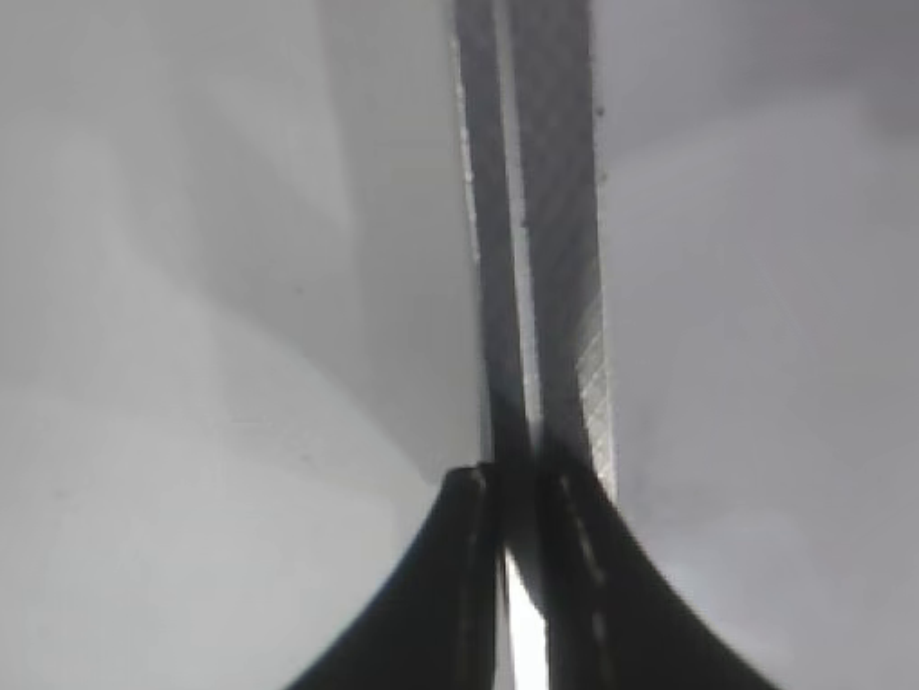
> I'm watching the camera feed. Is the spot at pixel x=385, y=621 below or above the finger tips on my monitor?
below
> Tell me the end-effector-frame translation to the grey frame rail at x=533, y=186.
right by 0.1 cm, then up by 4.4 cm, then forward by 1.5 cm
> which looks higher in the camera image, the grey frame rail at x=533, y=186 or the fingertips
the grey frame rail at x=533, y=186
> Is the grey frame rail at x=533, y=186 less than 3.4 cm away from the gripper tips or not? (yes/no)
no
